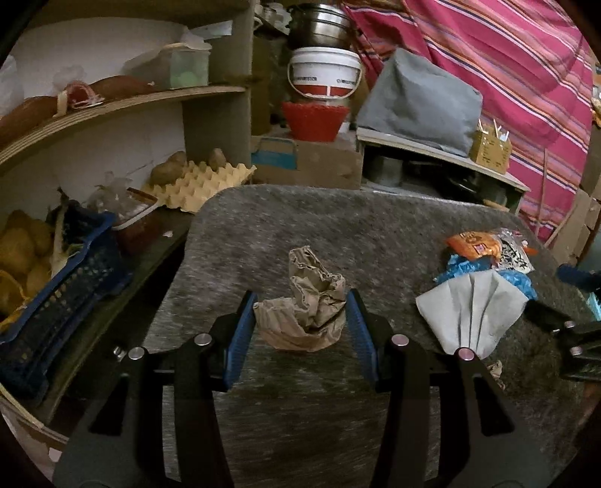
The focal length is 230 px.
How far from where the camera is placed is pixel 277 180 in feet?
2.427

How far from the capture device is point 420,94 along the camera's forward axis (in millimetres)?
643

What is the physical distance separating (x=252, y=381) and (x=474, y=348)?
0.190 meters

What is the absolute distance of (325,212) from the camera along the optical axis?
1.159 ft

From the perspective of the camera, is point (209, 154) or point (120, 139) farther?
point (209, 154)

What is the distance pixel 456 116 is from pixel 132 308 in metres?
1.087

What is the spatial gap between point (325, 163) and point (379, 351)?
2.163ft

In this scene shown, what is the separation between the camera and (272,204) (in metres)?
0.362

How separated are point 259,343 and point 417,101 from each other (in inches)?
35.40

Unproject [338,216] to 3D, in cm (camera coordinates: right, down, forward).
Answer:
(5.7, -3.5, 34.8)

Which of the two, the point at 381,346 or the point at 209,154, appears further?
the point at 209,154

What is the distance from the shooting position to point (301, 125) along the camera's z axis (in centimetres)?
68.6

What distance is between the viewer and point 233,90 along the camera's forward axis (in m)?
0.521

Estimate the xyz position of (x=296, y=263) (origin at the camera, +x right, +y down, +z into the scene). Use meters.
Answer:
(-0.002, 0.013, 0.125)

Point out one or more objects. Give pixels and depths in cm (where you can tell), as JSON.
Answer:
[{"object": "round-cornered table", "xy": [300, 225], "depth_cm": 32.3}, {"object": "cardboard egg tray", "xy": [203, 180], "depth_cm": 60.6}, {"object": "crumpled brown paper bag", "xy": [304, 316], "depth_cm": 10.3}, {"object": "white plastic bucket", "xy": [325, 71], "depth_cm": 72.2}, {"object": "dark blue plastic crate", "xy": [56, 285]}, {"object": "red basket", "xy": [314, 120], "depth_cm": 66.6}]

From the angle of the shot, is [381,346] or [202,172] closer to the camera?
[381,346]

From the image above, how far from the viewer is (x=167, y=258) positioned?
1.336ft

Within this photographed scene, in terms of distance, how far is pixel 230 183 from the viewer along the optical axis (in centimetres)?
59.9
